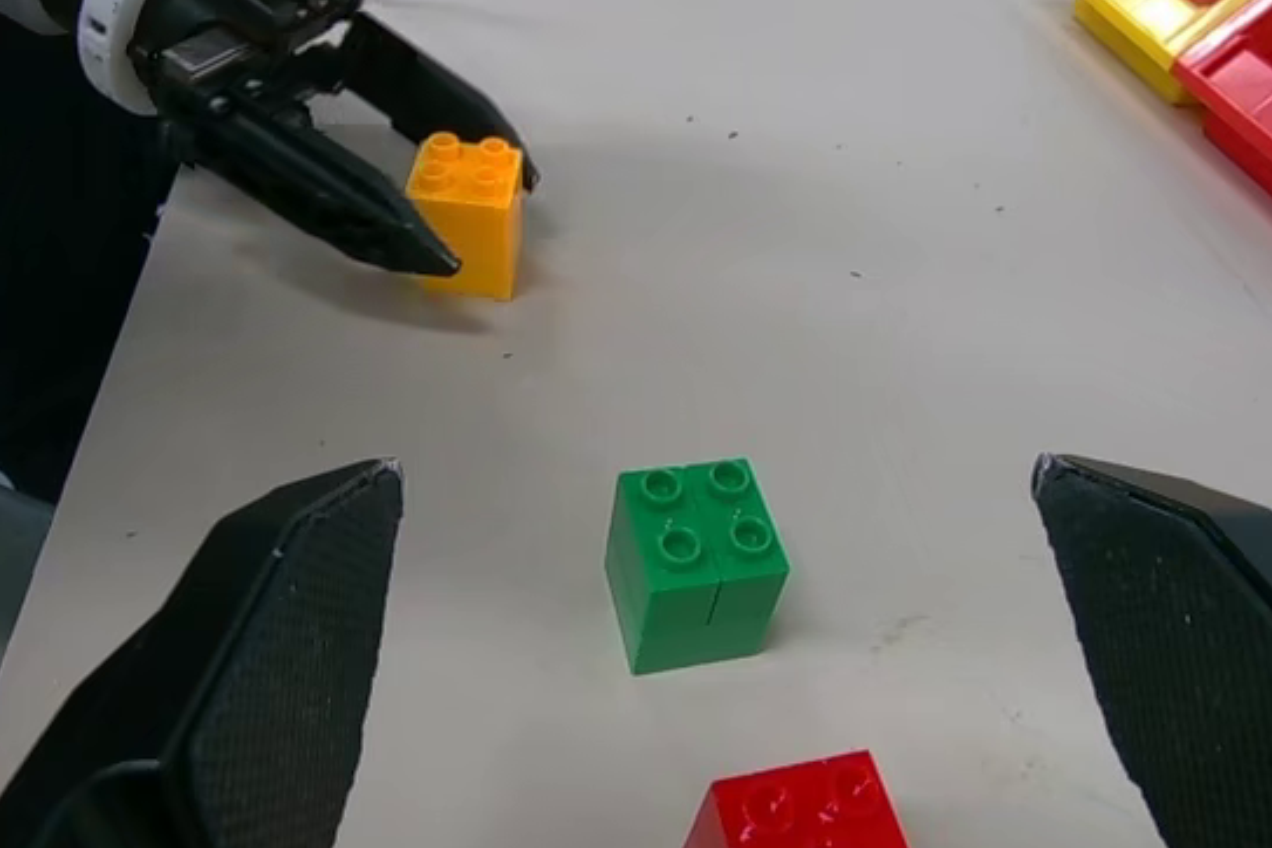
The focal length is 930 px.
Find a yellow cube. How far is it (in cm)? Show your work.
Position in the image: (464, 188)
Edges: (464, 144), (464, 293)
Span in pixels = 293 - 144 = 149 px
True span ≈ 4.5 cm
Distance = focal length * true span / span in pixels = 930 * 4.5 / 149 = 28.1 cm
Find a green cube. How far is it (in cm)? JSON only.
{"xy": [699, 568], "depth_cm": 18.8}
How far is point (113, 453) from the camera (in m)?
0.231
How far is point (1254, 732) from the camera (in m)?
0.068
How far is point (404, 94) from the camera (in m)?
0.303
